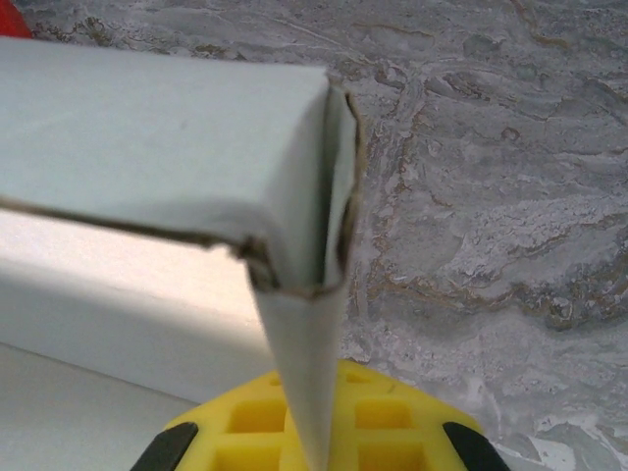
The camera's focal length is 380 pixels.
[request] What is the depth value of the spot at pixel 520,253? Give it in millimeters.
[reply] I'd estimate 284 millimeters.
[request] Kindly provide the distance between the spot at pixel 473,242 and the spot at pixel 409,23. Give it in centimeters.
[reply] Estimated: 18.7 centimeters.
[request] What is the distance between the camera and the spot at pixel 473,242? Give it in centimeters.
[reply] Looks like 28.4 centimeters.
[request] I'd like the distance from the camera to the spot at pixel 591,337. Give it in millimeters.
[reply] Close to 276 millimeters.
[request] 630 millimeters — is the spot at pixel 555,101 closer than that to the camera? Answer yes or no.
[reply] Yes.
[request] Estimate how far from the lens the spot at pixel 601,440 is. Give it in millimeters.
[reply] The depth is 264 millimeters.
